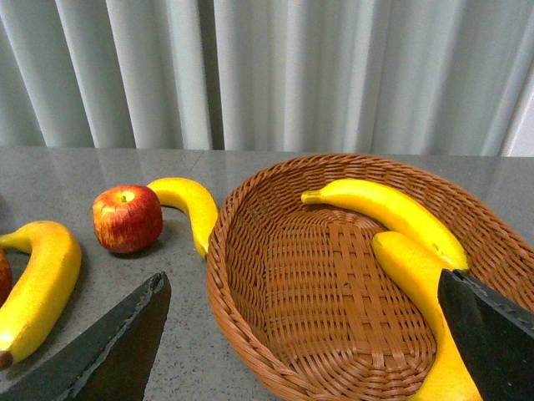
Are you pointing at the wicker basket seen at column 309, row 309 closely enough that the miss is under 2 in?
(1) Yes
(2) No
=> 2
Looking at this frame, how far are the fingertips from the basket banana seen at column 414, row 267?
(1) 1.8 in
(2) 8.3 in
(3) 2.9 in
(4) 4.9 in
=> 2
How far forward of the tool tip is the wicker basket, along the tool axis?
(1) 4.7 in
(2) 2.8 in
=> 1
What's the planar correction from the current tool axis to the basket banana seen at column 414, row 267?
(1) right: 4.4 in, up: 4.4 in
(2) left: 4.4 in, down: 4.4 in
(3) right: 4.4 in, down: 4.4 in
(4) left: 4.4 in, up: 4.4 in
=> 3
